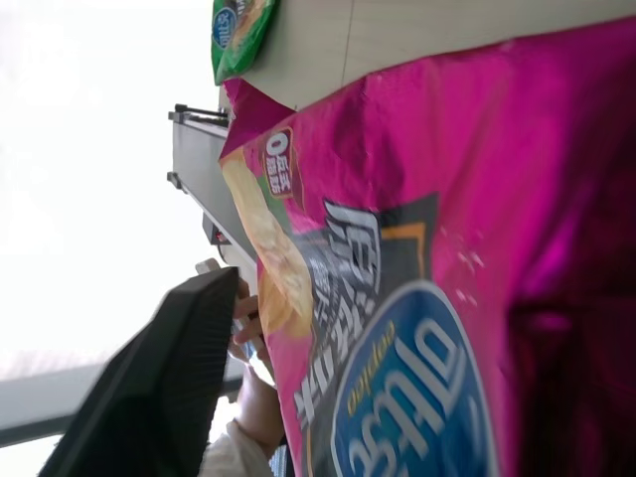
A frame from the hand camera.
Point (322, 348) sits 0.12 metres from the camera.
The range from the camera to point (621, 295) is 0.07 metres.
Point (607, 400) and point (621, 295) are 0.02 metres apart.
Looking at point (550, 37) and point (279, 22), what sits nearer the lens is point (550, 37).
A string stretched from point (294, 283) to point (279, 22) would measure 0.37 metres.
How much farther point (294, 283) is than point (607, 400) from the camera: 0.07 metres.
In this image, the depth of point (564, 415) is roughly 0.07 metres.
